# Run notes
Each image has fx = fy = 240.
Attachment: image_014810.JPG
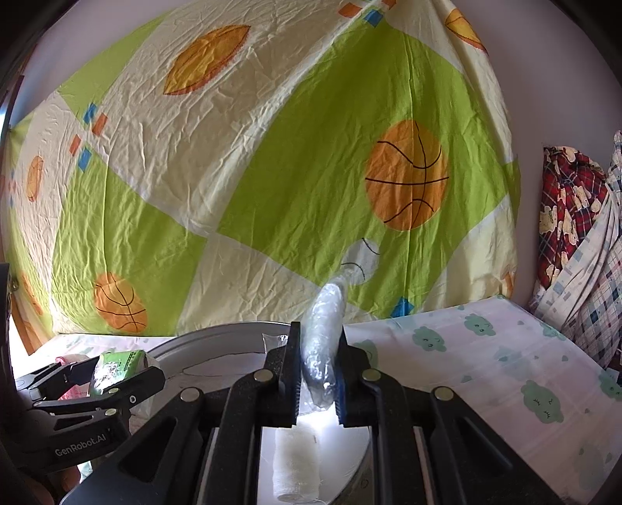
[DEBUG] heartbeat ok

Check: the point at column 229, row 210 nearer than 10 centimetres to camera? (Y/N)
N
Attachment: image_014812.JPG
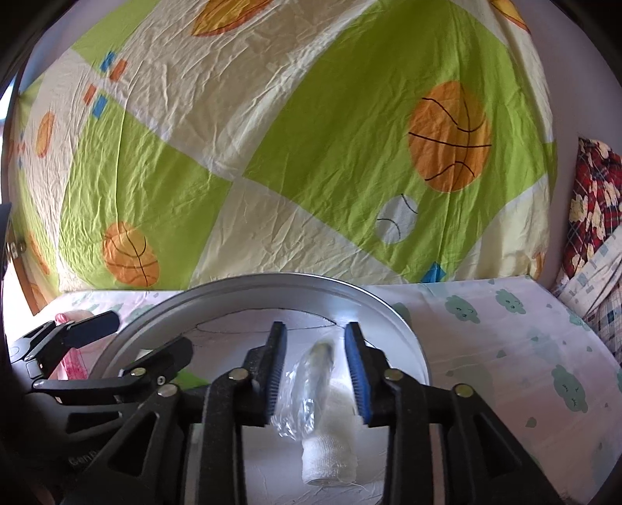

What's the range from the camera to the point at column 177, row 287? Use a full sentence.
The point at column 177, row 287 appears at a camera distance of 39.6 centimetres.
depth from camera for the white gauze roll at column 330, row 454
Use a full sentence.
From the lens, the white gauze roll at column 330, row 454 is about 10.7 centimetres away.
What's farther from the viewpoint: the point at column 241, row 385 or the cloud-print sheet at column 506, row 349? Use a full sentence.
Of the point at column 241, row 385 and the cloud-print sheet at column 506, row 349, the camera is farther from the cloud-print sheet at column 506, row 349.
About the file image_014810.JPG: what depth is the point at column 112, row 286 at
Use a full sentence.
Measured from the camera, the point at column 112, row 286 is 33.2 centimetres away.
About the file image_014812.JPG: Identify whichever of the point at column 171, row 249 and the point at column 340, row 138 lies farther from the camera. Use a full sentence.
Of the point at column 171, row 249 and the point at column 340, row 138, the one sitting further away is the point at column 171, row 249.
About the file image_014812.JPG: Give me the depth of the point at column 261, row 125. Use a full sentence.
Along the camera's viewing axis, the point at column 261, row 125 is 25.5 centimetres out.
